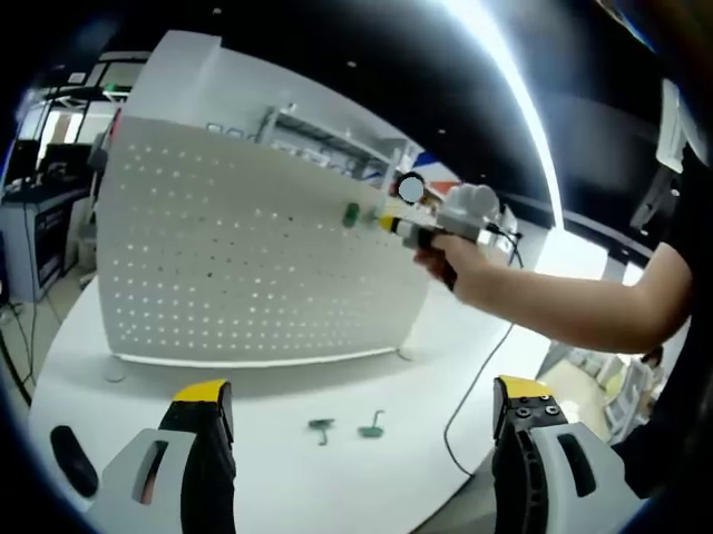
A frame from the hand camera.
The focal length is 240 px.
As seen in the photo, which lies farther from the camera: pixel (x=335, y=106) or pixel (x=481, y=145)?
pixel (x=481, y=145)
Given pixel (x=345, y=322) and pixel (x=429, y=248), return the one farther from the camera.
pixel (x=345, y=322)
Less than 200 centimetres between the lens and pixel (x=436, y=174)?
no
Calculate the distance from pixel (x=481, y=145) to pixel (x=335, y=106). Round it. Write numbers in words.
two hundred twenty-one centimetres
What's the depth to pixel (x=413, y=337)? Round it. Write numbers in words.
seventy-seven centimetres
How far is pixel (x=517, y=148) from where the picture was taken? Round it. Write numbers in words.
two hundred fifty-two centimetres
